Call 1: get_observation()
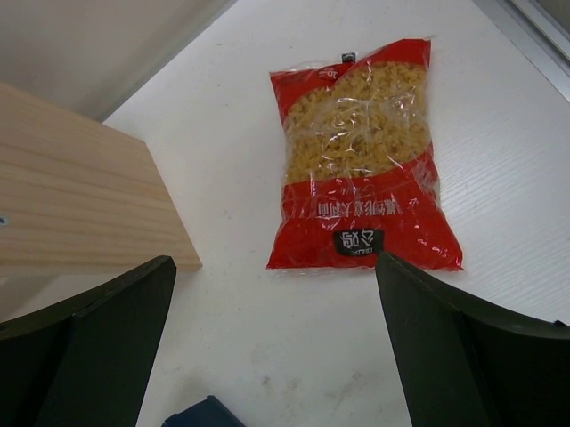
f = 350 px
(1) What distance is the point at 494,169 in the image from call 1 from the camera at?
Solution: 12.3 inches
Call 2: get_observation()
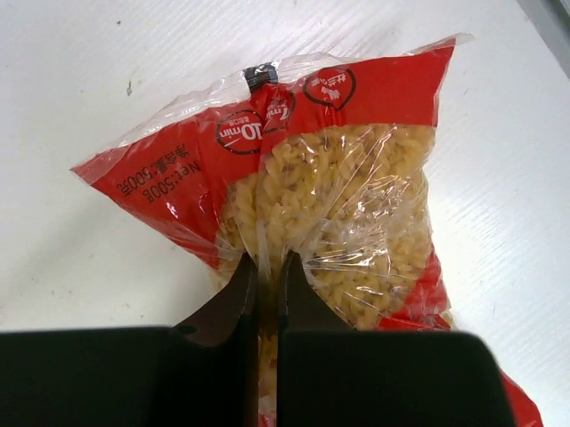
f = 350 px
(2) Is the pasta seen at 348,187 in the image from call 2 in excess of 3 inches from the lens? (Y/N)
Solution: Y
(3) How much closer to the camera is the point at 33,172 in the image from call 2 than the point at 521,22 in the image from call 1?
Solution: 4.8 inches
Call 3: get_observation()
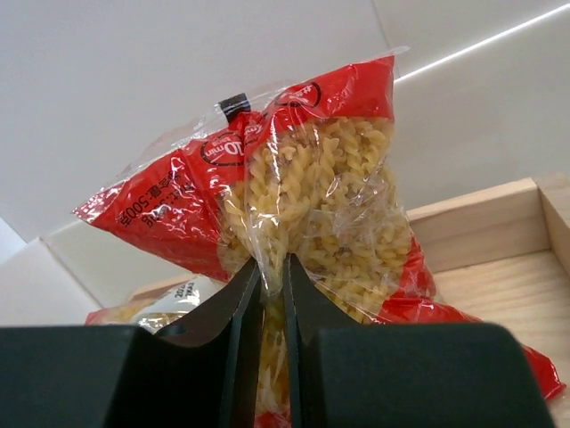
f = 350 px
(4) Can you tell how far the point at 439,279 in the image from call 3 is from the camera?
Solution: 10.1 inches
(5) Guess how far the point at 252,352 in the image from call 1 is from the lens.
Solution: 14.9 inches
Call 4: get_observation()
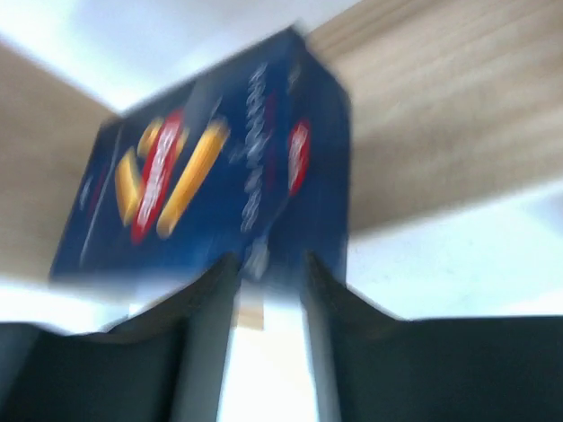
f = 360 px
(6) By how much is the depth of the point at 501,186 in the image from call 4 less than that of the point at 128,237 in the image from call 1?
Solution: 6.0 inches
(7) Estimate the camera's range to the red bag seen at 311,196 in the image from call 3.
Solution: 5.5 inches
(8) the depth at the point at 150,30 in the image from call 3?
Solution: 16.6 inches
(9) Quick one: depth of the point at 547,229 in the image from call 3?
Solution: 8.7 inches
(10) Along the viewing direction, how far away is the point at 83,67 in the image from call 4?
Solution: 21.8 inches
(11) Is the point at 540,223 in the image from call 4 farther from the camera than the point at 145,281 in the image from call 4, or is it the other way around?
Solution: the point at 540,223 in the image from call 4
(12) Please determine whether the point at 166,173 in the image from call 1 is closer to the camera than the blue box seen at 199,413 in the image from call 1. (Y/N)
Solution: N
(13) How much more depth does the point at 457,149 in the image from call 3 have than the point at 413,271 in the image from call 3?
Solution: 8.6 inches
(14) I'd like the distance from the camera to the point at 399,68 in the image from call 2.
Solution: 5.5 inches
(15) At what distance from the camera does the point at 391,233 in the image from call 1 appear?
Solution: 11.7 inches
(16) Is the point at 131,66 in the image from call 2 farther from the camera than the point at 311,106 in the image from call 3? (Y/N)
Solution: Y
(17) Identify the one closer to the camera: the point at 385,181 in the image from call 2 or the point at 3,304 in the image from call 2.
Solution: the point at 385,181 in the image from call 2
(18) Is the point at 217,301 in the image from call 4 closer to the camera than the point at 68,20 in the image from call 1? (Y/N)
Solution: Y
